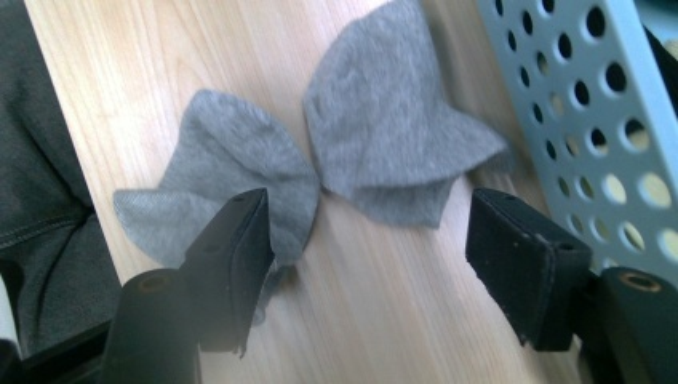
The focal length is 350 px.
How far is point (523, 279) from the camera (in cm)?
7.5
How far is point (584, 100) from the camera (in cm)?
10.8
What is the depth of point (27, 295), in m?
0.273
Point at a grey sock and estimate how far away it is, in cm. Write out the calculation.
Pixel: (397, 144)
Endpoints: (336, 40), (442, 208)
Size in pixels = sqrt((442 - 336)^2 + (208 - 40)^2) = 199 px
True size ≈ 8.4 cm
Depth = focal length * true size / size in pixels = 350 * 8.4 / 199 = 14.8 cm
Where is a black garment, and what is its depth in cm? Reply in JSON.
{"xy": [53, 244], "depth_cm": 29.3}
